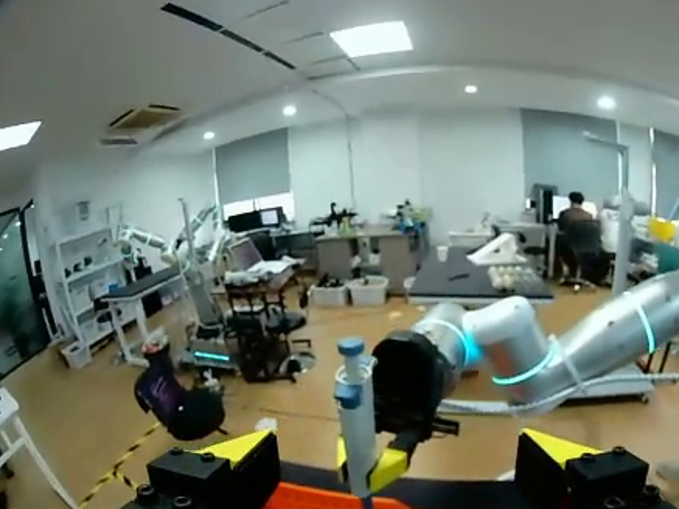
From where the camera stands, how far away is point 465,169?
4595 mm

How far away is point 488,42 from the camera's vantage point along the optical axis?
233.1 centimetres

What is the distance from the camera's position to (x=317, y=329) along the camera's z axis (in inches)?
122.81

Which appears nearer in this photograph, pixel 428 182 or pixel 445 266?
pixel 445 266

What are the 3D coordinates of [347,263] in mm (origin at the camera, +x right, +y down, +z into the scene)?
(91, 100, 3866)

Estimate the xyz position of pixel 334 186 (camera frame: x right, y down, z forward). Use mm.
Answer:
(-94, -1091, 5261)

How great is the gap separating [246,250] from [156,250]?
325.2 cm

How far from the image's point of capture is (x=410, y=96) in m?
4.064

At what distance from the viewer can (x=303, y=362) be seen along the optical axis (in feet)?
8.235

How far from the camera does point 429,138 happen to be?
4.672m

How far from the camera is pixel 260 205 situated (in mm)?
5785

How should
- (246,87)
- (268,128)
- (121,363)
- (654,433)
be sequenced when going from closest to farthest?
(654,433) < (121,363) < (246,87) < (268,128)

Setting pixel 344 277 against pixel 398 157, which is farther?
pixel 398 157

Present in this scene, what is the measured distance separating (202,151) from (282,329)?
4.843m

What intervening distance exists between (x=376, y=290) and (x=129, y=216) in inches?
150.15

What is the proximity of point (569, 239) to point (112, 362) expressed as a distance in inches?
219.78

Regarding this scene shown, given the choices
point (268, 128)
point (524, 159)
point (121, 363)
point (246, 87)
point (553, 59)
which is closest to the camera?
point (553, 59)

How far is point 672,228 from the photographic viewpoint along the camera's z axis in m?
2.374

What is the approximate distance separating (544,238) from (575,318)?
5.407 ft

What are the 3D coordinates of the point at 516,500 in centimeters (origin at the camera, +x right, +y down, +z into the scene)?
(28.1, 39.9, 37.1)

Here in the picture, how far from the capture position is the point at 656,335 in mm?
281

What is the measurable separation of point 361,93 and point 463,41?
1.666 m

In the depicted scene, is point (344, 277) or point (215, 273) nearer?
point (215, 273)
